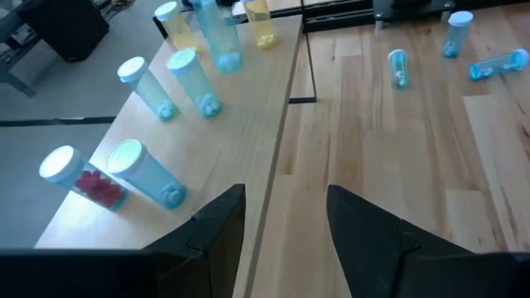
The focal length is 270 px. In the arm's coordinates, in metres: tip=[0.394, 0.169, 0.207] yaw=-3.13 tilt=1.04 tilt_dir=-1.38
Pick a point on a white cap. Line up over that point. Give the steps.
White cap: pixel (60, 165)
Going straight down, the gripper lands at: (337, 294)
Error right in the image ≈ -0.159 m
Error up in the image ≈ 0.052 m
Image right, in the arm's axes = (cos(yaw), sin(yaw)) = (cos(-3.13), sin(-3.13)) = (-1.000, -0.012)
Image up, in the arm's axes = (-sin(yaw), cos(yaw)) = (0.012, -1.000)
Move = error right × image right + error up × image up = -0.159 × (-1.000, -0.012) + 0.052 × (0.012, -1.000) = (0.160, -0.050) m
Target = tip + move = (0.394, 0.169) + (0.160, -0.050) = (0.554, 0.119) m
Distance to move = √(0.160² + (-0.050)²) = 0.168 m
Lined up before the move (within 0.02 m)? 0.168 ≥ 0.02, so no
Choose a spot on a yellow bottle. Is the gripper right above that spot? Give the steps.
Yellow bottle: pixel (262, 36)
Going straight down, the gripper lands at: (337, 294)
Error right in the image ≈ -0.030 m
Error up in the image ≈ 0.226 m
Image right, in the arm's axes = (cos(yaw), sin(yaw)) = (cos(-3.13), sin(-3.13)) = (-1.000, -0.012)
Image up, in the arm's axes = (-sin(yaw), cos(yaw)) = (0.012, -1.000)
Move = error right × image right + error up × image up = -0.030 × (-1.000, -0.012) + 0.226 × (0.012, -1.000) = (0.033, -0.226) m
Target = tip + move = (0.394, 0.169) + (0.033, -0.226) = (0.427, -0.057) m
Distance to move = √(0.033² + (-0.226)²) = 0.228 m
Lined up (within 0.02 m)? 0.228 ≥ 0.02, so no
